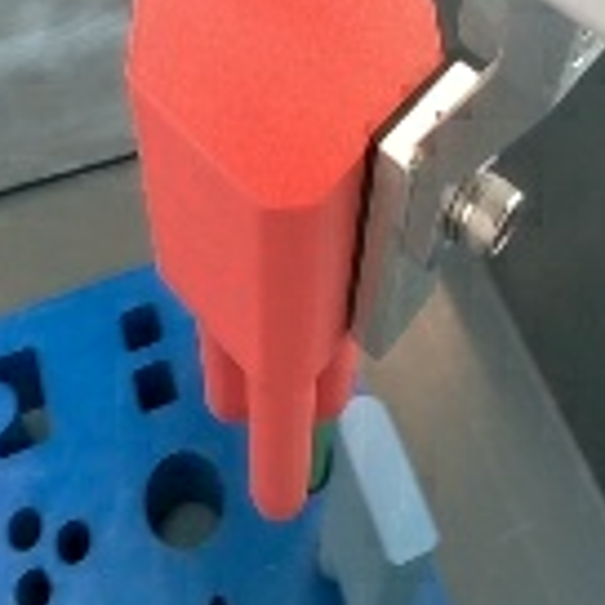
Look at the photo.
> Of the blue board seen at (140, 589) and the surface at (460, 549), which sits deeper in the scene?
Of the blue board seen at (140, 589) and the surface at (460, 549), the camera is farther from the surface at (460, 549).
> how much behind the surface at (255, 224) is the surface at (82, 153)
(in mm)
The camera's distance to the surface at (82, 153) is greater than its distance to the surface at (255, 224) by 416 mm.
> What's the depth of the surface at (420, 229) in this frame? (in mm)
Seen from the camera, the surface at (420, 229) lies at a depth of 113 mm.
